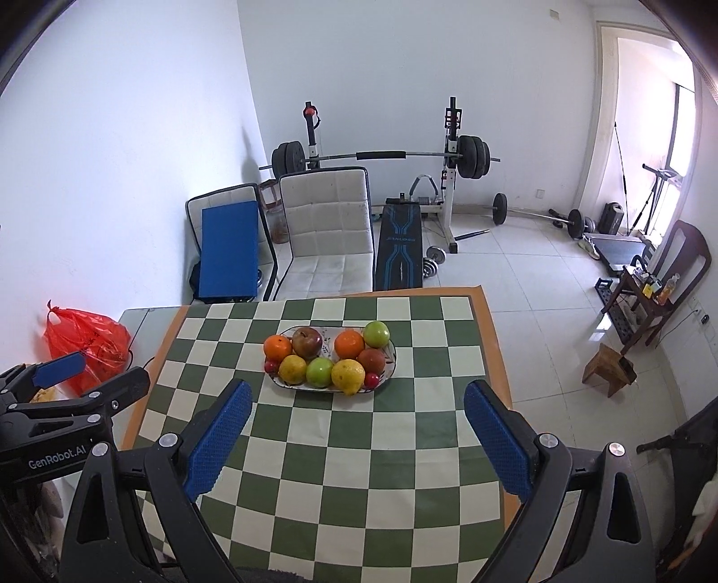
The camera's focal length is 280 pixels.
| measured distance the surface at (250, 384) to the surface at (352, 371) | 24.2 cm. |
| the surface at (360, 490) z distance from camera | 39.3 cm. |
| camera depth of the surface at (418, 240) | 176.2 cm. |
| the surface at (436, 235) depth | 212.0 cm. |
